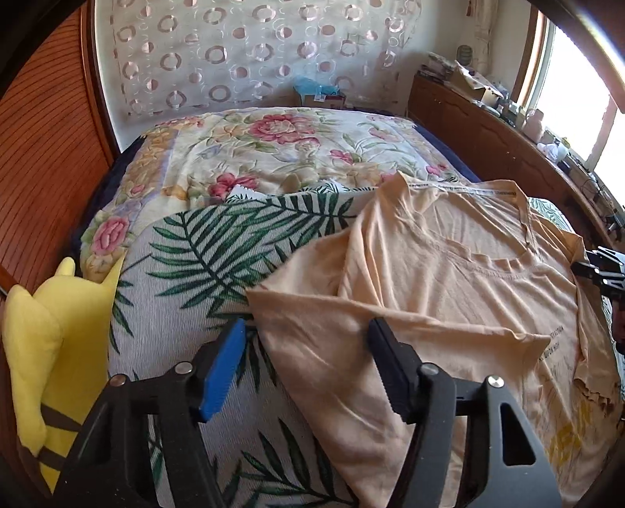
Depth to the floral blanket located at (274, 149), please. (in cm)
72.7 cm.
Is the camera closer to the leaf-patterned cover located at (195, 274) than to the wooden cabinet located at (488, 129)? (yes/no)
Yes.
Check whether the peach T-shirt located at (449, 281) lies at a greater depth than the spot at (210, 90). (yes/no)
No.
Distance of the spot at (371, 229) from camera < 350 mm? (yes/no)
Yes.
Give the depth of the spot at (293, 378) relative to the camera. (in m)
0.100 m.
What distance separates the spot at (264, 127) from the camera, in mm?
833 mm.
